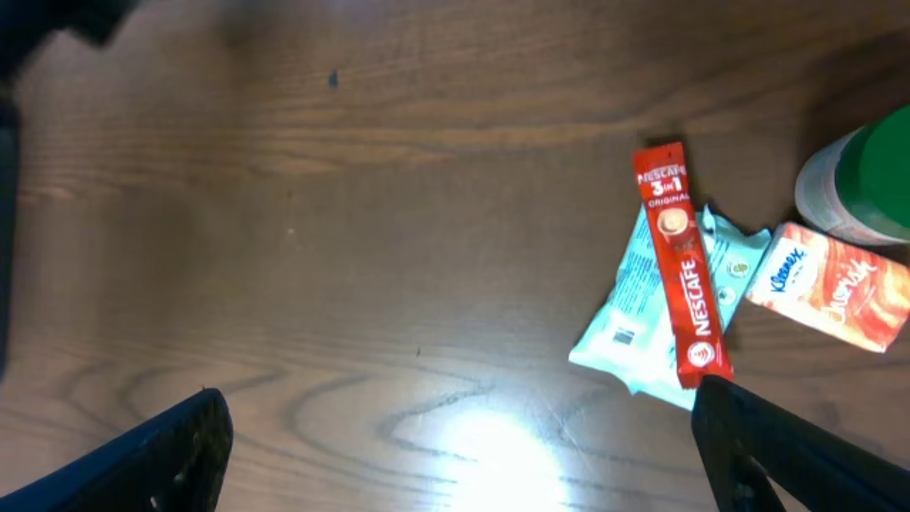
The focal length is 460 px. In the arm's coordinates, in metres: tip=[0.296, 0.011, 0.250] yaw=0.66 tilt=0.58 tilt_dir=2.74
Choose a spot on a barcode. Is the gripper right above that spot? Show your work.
Barcode: pixel (623, 336)
Spot straight below the gripper: (560, 325)
Error right in the image: about 0.043 m
Error up in the image: about -0.004 m
Image right, in the arm's axes = (cos(yaw), sin(yaw)) = (cos(0.66), sin(0.66)) = (0.790, 0.613)
Image up, in the arm's axes = (-sin(yaw), cos(yaw)) = (-0.613, 0.790)
Move = error right * image right + error up * image up = 0.043 * (0.790, 0.613) + (-0.004) * (-0.613, 0.790) = (0.036, 0.023) m
New position = tip + move = (0.296, 0.011) + (0.036, 0.023) = (0.332, 0.034) m
Distance to move = sqrt(0.036^2 + 0.023^2) = 0.043 m
Lined up (within 0.02 m)? 0.043 >= 0.02, so no
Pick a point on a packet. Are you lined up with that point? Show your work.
Packet: pixel (826, 283)
Spot straight below the gripper: (560, 325)
Error right in the image: about 0.156 m
Error up in the image: about 0.032 m
Image right, in the arm's axes = (cos(yaw), sin(yaw)) = (cos(0.66), sin(0.66)) = (0.790, 0.613)
Image up, in the arm's axes = (-sin(yaw), cos(yaw)) = (-0.613, 0.790)
Move = error right * image right + error up * image up = 0.156 * (0.790, 0.613) + 0.032 * (-0.613, 0.790) = (0.104, 0.121) m
New position = tip + move = (0.296, 0.011) + (0.104, 0.121) = (0.400, 0.132) m
Distance to move = sqrt(0.104^2 + 0.121^2) = 0.160 m
Lined up (within 0.02 m)? 0.160 >= 0.02, so no
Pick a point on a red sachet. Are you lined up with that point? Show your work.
Red sachet: pixel (661, 177)
Spot straight below the gripper: (560, 325)
Error right in the image: about 0.067 m
Error up in the image: about 0.100 m
Image right, in the arm's axes = (cos(yaw), sin(yaw)) = (cos(0.66), sin(0.66)) = (0.790, 0.613)
Image up, in the arm's axes = (-sin(yaw), cos(yaw)) = (-0.613, 0.790)
Move = error right * image right + error up * image up = 0.067 * (0.790, 0.613) + 0.100 * (-0.613, 0.790) = (-0.008, 0.120) m
New position = tip + move = (0.296, 0.011) + (-0.008, 0.120) = (0.288, 0.131) m
Distance to move = sqrt((-0.008)^2 + 0.120^2) = 0.120 m
Lined up (within 0.02 m)? 0.120 >= 0.02, so no
